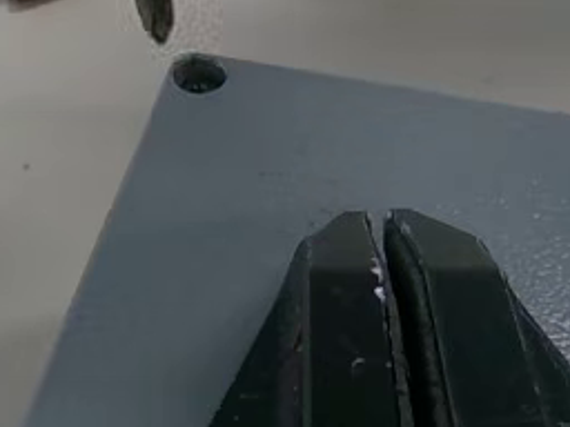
camera range to the spot at pixel (473, 425) = 2.6 in
sensor-to-spot at pixel (404, 236) distance = 3.8 in
distance between the spot at pixel (473, 425) and the spot at pixel (368, 181) = 2.0 in
the spot at pixel (368, 181) depth (from camera) = 4.4 in
